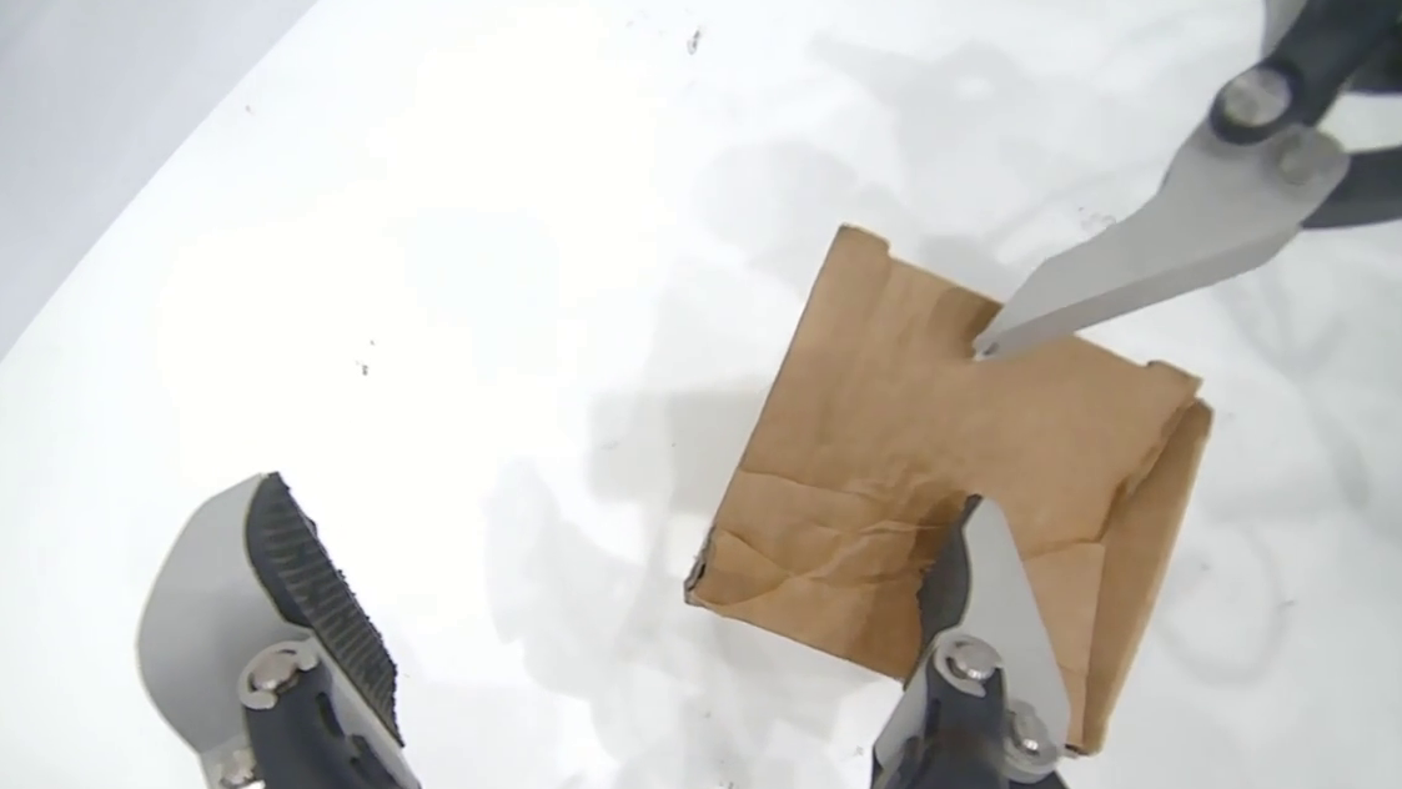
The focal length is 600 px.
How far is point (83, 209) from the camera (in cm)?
99.3
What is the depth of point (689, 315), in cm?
21.0
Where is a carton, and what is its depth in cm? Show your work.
Pixel: (928, 433)
Opposite edges: (761, 411), (1166, 568)
Span in pixels = sqrt((1166 - 761)^2 + (568 - 411)^2) = 434 px
True span: about 8.7 cm
Distance = focal length * true span / span in pixels = 600 * 8.7 / 434 = 12.0 cm
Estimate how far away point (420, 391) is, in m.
0.212
